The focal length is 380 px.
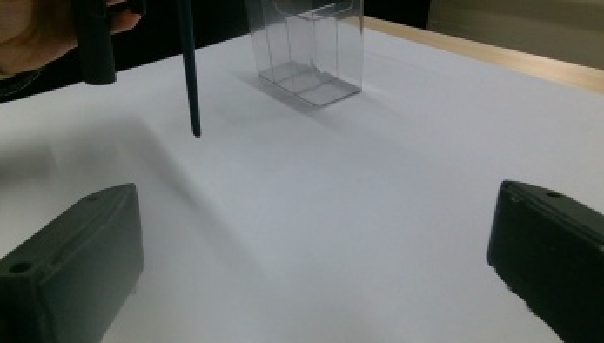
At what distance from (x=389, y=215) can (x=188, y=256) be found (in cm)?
12.9

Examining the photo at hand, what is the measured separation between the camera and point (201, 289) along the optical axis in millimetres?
210

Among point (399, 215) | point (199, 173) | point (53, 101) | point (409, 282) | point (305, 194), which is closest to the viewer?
point (409, 282)

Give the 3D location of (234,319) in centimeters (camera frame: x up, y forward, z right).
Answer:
(-7.7, 19.4, -3.5)

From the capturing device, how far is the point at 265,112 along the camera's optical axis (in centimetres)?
37.6

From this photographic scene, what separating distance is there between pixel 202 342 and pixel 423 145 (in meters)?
0.216

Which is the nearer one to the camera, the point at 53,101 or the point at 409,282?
the point at 409,282

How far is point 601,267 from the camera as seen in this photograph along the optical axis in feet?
0.204

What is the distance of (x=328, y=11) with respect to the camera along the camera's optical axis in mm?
328

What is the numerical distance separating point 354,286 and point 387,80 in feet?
0.851

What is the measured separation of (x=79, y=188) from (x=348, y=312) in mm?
242

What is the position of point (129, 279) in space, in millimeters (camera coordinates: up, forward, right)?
(-22, 75, -35)

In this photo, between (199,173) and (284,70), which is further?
(284,70)

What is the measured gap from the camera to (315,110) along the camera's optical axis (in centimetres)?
36.8

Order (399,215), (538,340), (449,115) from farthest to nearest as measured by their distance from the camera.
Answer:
(449,115)
(399,215)
(538,340)

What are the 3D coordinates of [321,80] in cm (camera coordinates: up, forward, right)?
(8.5, 35.9, 1.8)

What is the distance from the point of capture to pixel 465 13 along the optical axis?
1.350 meters

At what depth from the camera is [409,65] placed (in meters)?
0.428

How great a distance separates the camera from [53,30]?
0.882 ft

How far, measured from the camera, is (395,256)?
0.217 meters

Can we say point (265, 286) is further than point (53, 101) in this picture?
No

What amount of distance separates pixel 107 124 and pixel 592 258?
16.57 inches
